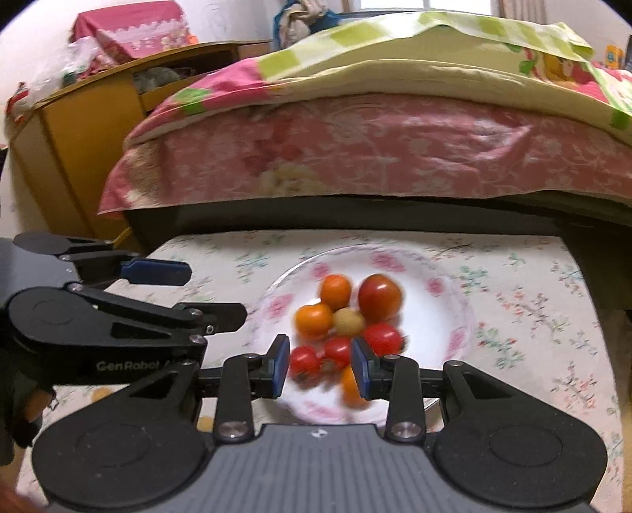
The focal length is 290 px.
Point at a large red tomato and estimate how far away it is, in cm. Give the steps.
Location: (379, 296)
Endpoints: (357, 302), (402, 293)
Size in pixels = sqrt((402 - 357)^2 + (302 - 293)^2) = 46 px
Physical size ≈ 3.8 cm
Depth = focal length * physical size / size in pixels = 290 * 3.8 / 46 = 24.0 cm
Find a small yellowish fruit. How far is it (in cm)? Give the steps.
Location: (348, 321)
Endpoints: (334, 328), (361, 315)
Size in pixels = sqrt((361 - 334)^2 + (328 - 315)^2) = 30 px
Physical size ≈ 2.5 cm
Depth = focal length * physical size / size in pixels = 290 * 2.5 / 30 = 24.2 cm
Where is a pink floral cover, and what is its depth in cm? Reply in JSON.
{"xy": [395, 146], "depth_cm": 28.8}
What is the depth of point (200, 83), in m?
0.34
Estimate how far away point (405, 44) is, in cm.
26.2
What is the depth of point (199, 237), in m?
0.42
